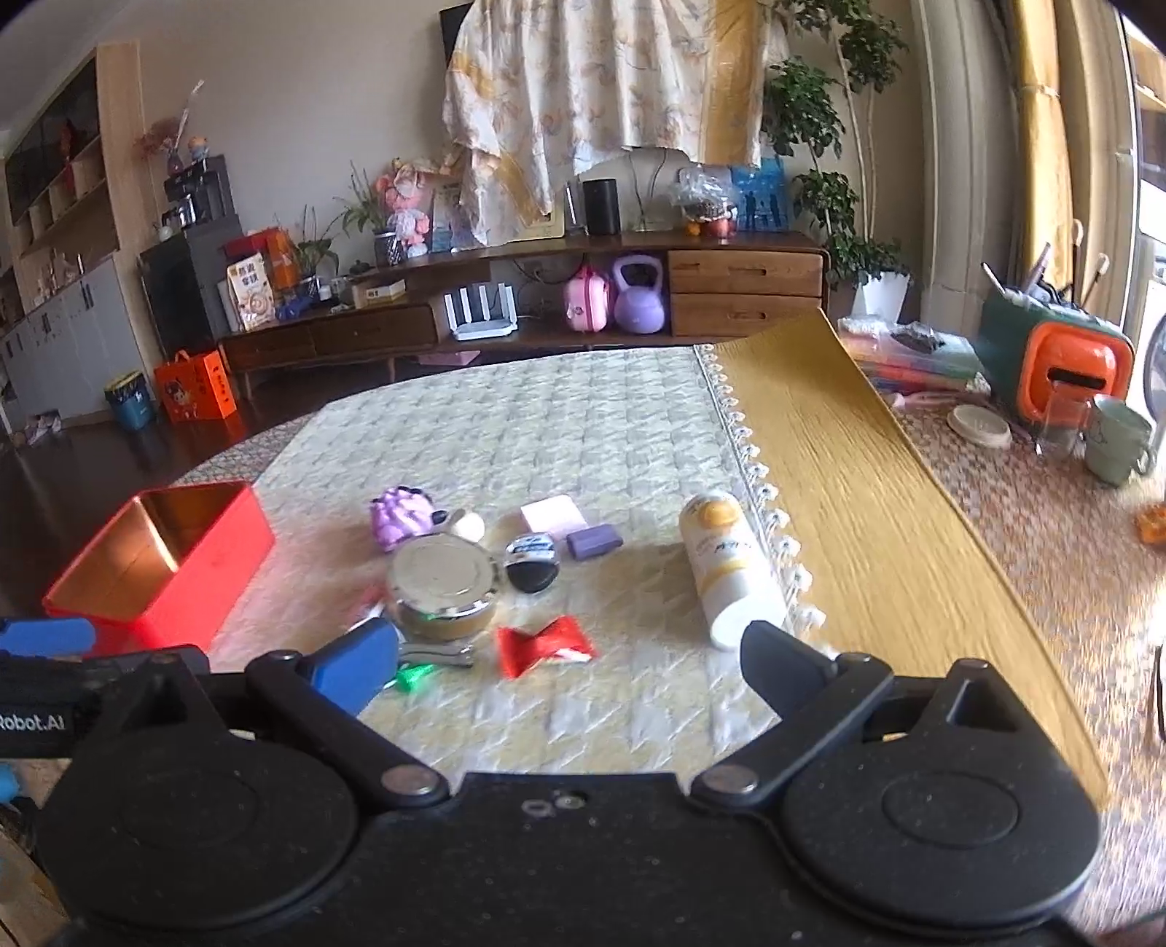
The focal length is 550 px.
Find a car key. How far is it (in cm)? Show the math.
Position in the image: (533, 562)
Opposite edges: (506, 570), (558, 557)
Size in pixels = sqrt((558 - 506)^2 + (570 - 557)^2) = 54 px
Actual size ≈ 3.7 cm
Depth = focal length * actual size / size in pixels = 550 * 3.7 / 54 = 37.7 cm
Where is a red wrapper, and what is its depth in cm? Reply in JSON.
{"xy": [543, 645], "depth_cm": 29.9}
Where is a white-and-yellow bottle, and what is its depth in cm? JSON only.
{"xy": [729, 564], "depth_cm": 30.4}
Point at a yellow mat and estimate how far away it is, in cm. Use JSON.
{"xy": [875, 496], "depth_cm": 40.7}
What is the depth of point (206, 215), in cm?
194.0
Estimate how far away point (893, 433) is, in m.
0.481
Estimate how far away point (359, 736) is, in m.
0.064
